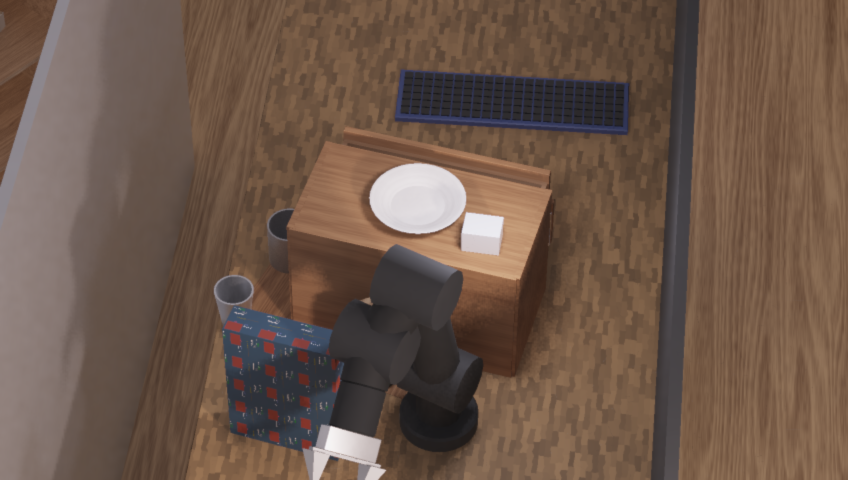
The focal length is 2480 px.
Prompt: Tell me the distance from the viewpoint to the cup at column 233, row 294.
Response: 4.27 m

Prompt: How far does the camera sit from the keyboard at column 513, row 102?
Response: 4.64 m

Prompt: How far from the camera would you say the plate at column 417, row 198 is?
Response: 4.14 m

